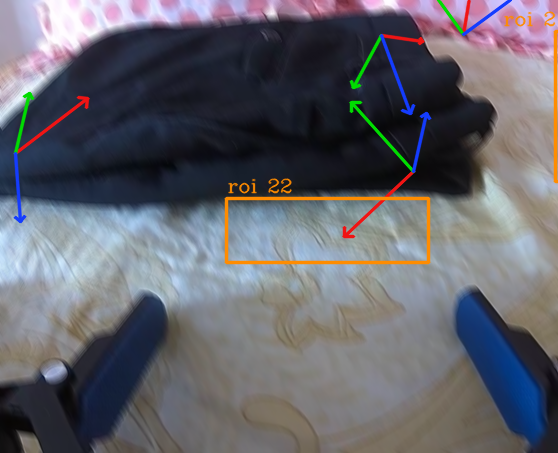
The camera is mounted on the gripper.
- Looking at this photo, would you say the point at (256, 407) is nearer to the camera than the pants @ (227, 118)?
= yes
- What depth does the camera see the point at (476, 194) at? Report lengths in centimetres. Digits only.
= 14.9
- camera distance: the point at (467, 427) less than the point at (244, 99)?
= yes
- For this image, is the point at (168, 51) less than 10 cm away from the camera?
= no
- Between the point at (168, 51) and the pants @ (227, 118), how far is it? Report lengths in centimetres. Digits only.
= 15.4
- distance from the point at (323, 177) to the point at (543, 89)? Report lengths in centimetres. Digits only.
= 25.9
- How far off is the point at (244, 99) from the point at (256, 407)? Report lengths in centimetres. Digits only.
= 14.8
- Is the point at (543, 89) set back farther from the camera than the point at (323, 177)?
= yes
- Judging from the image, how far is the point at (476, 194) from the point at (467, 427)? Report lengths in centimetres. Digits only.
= 11.0
